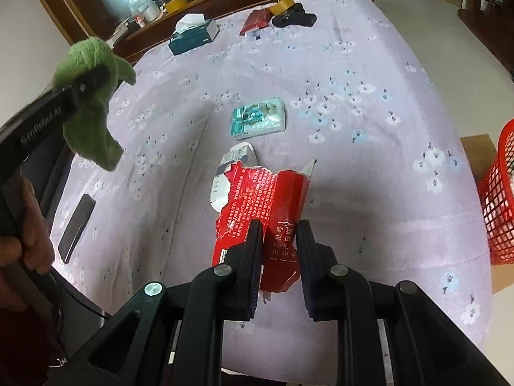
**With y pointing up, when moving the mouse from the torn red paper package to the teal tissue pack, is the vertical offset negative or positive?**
Positive

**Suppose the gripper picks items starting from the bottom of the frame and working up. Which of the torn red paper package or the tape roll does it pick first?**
The torn red paper package

